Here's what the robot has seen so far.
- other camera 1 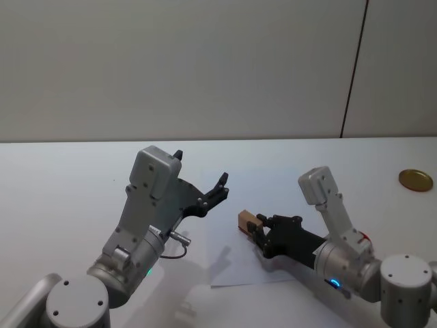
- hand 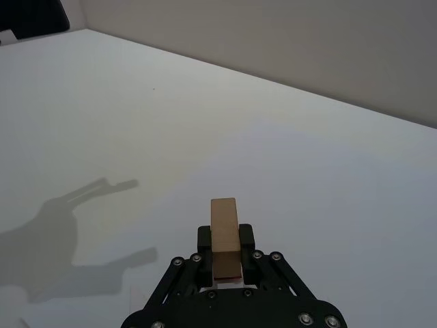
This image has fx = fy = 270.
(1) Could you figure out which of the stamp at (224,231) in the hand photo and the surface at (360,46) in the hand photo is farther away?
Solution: surface at (360,46) in the hand photo
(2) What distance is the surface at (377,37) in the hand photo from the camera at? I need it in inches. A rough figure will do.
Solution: 13
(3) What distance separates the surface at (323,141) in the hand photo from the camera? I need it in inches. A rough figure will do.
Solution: 12
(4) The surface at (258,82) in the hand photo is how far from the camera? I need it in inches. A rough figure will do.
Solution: 17
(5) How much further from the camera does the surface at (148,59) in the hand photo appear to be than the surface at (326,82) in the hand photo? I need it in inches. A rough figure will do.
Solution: 5
